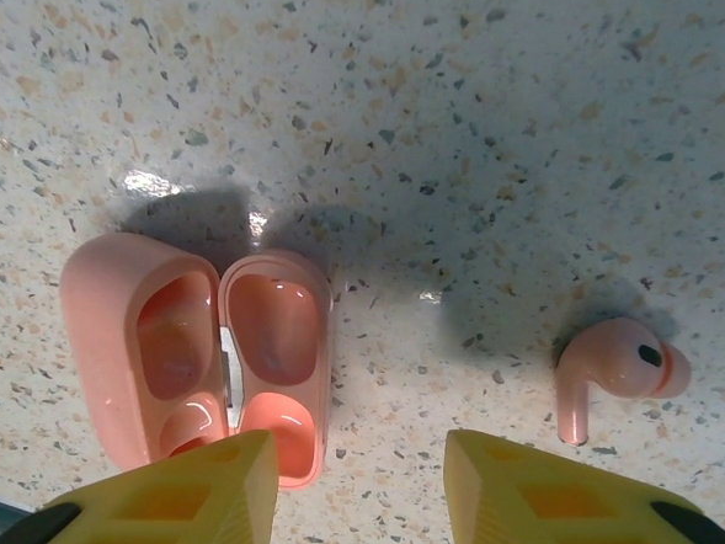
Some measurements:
camera-to-point (569,112) distance (mm)	83
point (480,79)–the salmon-pink charging case at (197,362) distance (mm)	77
point (480,79) depth estimate (mm)	82
camera range to the salmon-pink charging case at (197,362) (mm)	100
point (665,472) camera range (mm)	116
depth reading for point (27,264) (mm)	109
nearer item, point (606,468) vs point (278,528)	point (606,468)
